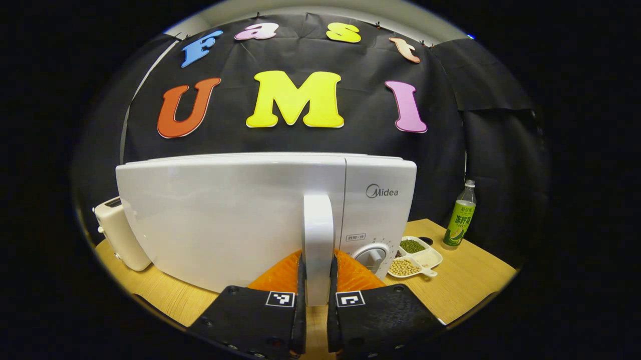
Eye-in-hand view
Q: what is distance of point x=301, y=175 to the camera
A: 12.5 centimeters
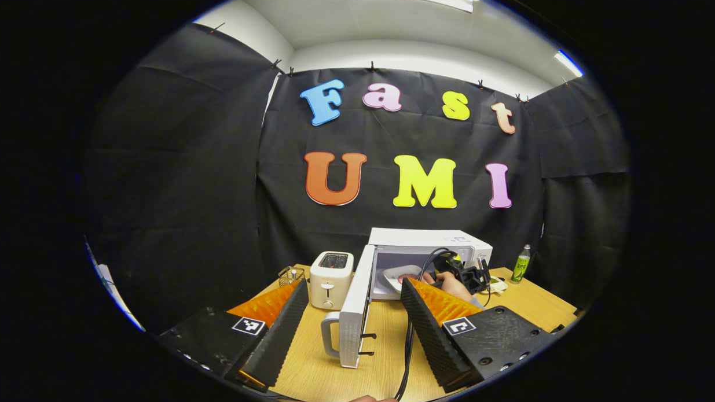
Q: what is distance of point x=262, y=99 to the camera
A: 78.5 centimeters
